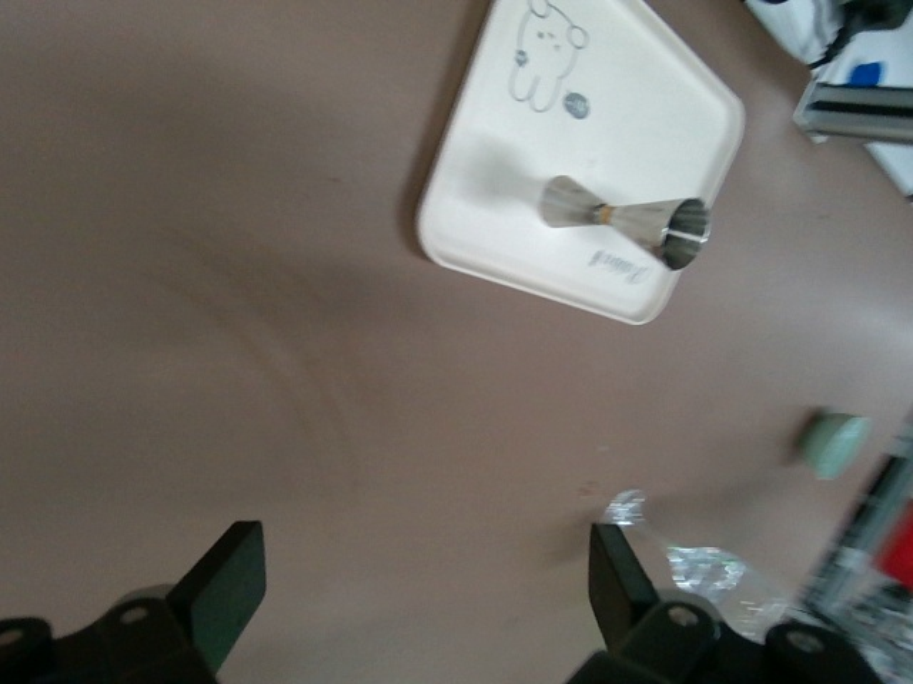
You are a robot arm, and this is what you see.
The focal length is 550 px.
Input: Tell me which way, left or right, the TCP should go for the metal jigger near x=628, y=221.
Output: Right
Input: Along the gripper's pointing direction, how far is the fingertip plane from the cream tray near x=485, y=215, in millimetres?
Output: About 248 mm
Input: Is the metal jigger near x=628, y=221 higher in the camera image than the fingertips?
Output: Yes
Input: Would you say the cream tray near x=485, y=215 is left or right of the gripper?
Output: Right
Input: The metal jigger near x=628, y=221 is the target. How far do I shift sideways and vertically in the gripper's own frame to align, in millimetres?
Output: Right 121 mm; up 128 mm
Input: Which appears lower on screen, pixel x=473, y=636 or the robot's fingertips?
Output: Pixel x=473, y=636
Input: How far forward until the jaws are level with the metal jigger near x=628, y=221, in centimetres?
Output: About 21.5 cm
